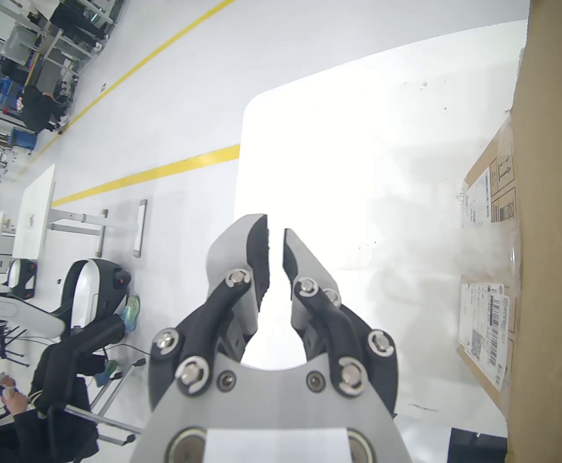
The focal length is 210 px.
what is distance of the spot at (111, 57) to the camera
Use metres.
Close to 2.82 meters.

Estimate the camera's range to the spot at (182, 156). Use metres.
The depth is 1.59 meters.

Range to the spot at (94, 286)? Use metres.
Maybe 1.44 meters.

Next: the spot at (201, 47) or the spot at (391, 144), which is closer to the camera?
It's the spot at (391, 144).

what is distance of the spot at (135, 35) to the camera
Use metres.
The camera is 2.53 meters from the spot at (135, 35).

How far from the camera would you say the spot at (79, 356) is? Use metres.
Approximately 1.20 meters.

